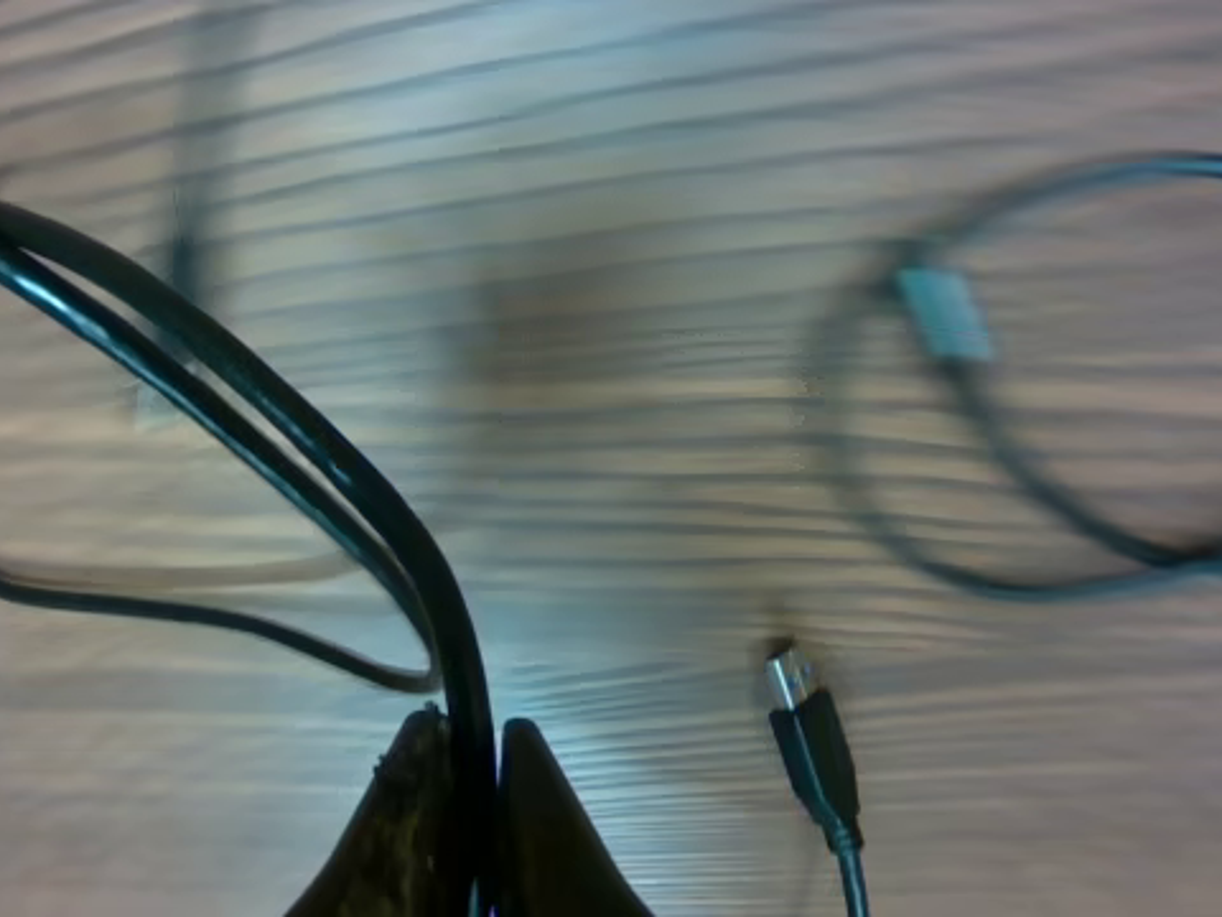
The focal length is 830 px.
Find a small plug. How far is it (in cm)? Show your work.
Pixel: (808, 727)
Edge pixels: (782, 759), (843, 739)
Span in pixels = sqrt((843 - 782)^2 + (759 - 739)^2) = 64 px
True span ≈ 1.6 cm
Depth = focal length * true span / span in pixels = 830 * 1.6 / 64 = 20.8 cm
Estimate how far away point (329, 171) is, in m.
0.176
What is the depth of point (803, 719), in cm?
20.3
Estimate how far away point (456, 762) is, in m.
0.083
